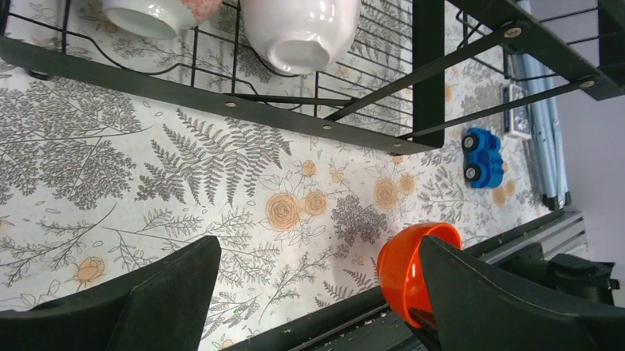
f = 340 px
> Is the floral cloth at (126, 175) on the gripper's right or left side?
Left, judging by the image.
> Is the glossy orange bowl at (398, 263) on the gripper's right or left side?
Right, judging by the image.
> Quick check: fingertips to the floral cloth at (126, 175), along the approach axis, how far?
I'd say 11.4 centimetres.
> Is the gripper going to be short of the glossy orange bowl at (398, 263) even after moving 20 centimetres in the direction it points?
No.
